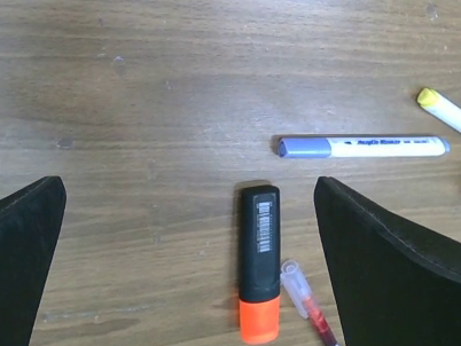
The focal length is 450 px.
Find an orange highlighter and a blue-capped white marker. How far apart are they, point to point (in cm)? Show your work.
Orange highlighter: pixel (258, 274), depth ≈ 27.7 cm
Blue-capped white marker: pixel (291, 147), depth ≈ 26.5 cm
Difference across the image ≈ 8.1 cm
Depth difference = 27.7 − 26.5 = 1.2 cm
Distance = √(difference across the image² + depth difference²) = √(8.1² + 1.2²) = 8.2 cm
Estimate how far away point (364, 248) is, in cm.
10.5
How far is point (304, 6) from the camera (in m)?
0.251
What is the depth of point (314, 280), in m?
0.313
